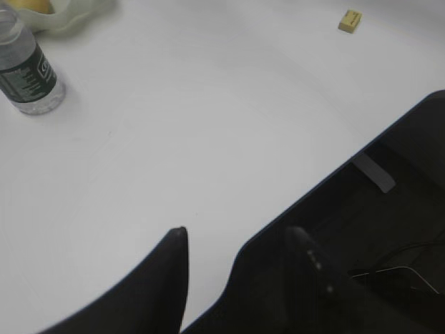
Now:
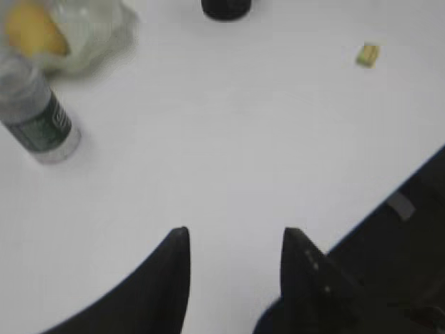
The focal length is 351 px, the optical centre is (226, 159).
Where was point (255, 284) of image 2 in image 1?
[236, 228]
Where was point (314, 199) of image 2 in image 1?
[294, 153]
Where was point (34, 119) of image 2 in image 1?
[19, 68]
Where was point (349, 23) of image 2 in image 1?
out of view
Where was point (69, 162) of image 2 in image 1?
[54, 117]
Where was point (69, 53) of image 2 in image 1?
[53, 13]
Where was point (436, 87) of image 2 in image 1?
[414, 52]
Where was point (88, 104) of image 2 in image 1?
[73, 62]
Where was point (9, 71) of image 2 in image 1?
out of view
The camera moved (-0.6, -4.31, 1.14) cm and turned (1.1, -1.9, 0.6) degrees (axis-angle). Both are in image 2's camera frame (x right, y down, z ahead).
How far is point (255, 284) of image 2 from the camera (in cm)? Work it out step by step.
Match in image 1: (236, 228)
Lens distortion: small
Without the rotation = (236, 228) rotated by (-1.1, 1.9, -0.6) degrees = (248, 235)
Parallax in y = 235 - 284 = -49 px
Pixels from centre = 235 - 159 = 76 px
Depth = (focal length · move down - pixels from centre · move ahead) / parallax = (351 · (-4.31) - 76 · 1.14) / (-49) = (-1512.81 - 86.64) / (-49) = -1599.45 / (-49) = 32.6 cm
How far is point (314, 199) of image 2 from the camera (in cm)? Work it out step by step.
Match in image 1: (294, 153)
Lens distortion: small
Without the rotation = (294, 153) rotated by (-1.1, 1.9, -0.6) degrees = (306, 159)
Parallax in y = 159 - 199 = -40 px
Pixels from centre = 159 - 159 = 0 px
Depth = (focal length · move down - pixels from centre · move ahead) / parallax = (351 · (-4.31) - 0 · 1.14) / (-40) = (-1512.81 - 0) / (-40) = -1512.81 / (-40) = 37.8 cm
